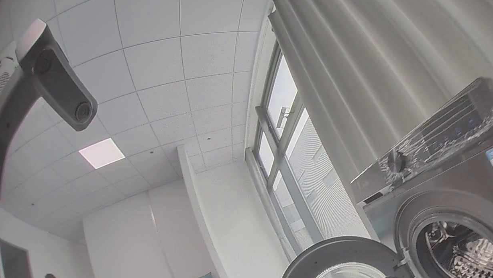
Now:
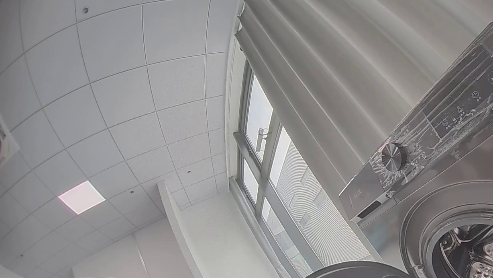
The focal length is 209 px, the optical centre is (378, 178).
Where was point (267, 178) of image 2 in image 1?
[284, 153]
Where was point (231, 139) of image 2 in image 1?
[253, 113]
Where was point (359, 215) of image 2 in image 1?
[365, 201]
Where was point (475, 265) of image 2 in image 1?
[457, 258]
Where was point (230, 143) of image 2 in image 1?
[251, 116]
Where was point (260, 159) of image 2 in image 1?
[279, 135]
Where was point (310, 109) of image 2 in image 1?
[333, 99]
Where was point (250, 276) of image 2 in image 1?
[254, 244]
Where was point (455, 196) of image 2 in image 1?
[436, 198]
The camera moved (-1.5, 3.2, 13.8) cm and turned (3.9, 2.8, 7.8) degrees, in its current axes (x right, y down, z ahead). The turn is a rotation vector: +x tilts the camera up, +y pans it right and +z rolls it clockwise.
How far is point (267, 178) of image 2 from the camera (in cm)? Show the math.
Match in image 1: (284, 153)
Lens distortion: too large to triangulate
Depth ≈ 270.8 cm
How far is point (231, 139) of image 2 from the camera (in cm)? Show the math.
Match in image 1: (253, 113)
Lens distortion: too large to triangulate
Depth ≈ 279.9 cm
